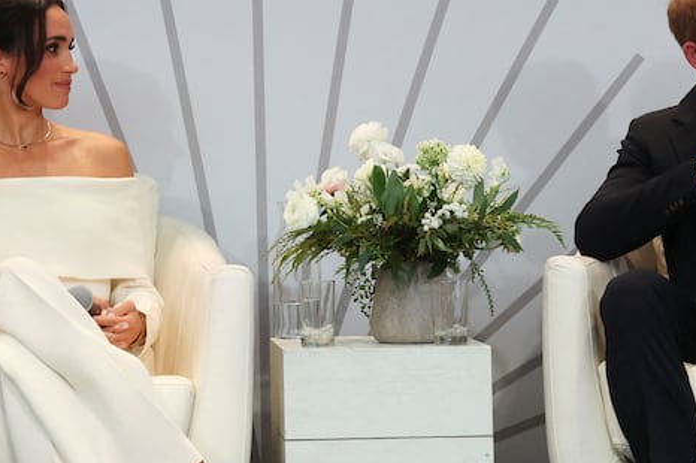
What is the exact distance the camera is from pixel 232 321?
5.43 metres

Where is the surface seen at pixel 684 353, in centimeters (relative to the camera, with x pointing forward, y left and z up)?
(537, -60, -22)

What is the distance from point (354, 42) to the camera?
280 inches

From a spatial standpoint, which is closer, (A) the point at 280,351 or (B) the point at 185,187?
(A) the point at 280,351

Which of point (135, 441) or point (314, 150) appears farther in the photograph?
point (314, 150)

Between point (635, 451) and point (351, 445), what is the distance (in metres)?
0.55

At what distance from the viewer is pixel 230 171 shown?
7048 millimetres

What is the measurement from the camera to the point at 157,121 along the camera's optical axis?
705cm

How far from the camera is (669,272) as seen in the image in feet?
18.8

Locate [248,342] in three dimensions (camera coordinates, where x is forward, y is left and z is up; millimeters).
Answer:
(5451, 180, -202)

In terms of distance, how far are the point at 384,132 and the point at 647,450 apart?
973 millimetres

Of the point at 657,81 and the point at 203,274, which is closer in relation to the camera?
the point at 203,274

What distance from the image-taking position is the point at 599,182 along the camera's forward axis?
7.14m

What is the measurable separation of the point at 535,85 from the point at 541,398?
74cm

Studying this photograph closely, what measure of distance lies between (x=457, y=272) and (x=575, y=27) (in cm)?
166

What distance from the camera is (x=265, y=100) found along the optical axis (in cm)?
706

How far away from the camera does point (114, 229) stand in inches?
241

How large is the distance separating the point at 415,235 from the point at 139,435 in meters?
0.76

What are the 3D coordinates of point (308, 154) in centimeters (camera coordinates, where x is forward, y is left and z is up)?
(707, 9, 18)

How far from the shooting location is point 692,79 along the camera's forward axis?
23.5 feet

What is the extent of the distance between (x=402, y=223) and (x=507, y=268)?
1.69m
